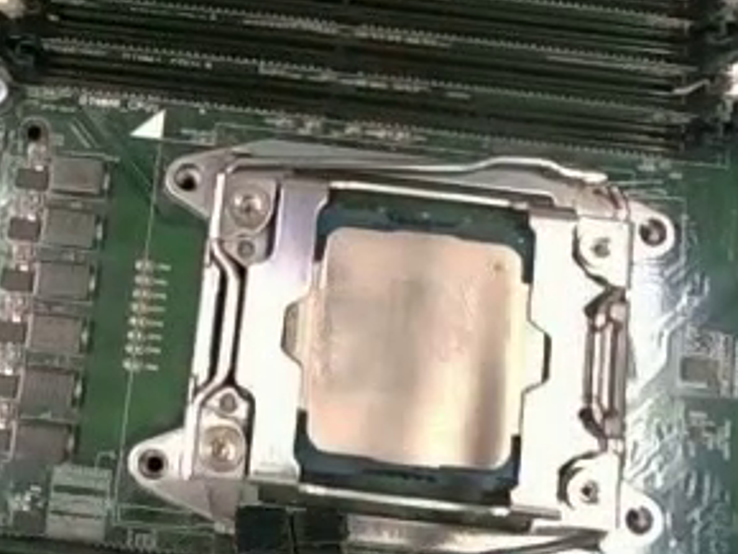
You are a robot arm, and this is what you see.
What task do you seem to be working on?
The task seems to be installing or removing a processor in its socket on a circuit board.
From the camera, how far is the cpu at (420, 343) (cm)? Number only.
19.7
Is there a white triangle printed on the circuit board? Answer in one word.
Yes
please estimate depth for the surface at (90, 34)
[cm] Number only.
19.5
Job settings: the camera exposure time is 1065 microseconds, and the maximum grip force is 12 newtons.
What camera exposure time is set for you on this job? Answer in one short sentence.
The camera exposure time is set to 1065 microseconds.
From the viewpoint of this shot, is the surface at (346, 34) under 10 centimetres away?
nope
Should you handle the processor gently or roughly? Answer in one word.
Gently
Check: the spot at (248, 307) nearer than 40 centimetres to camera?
yep
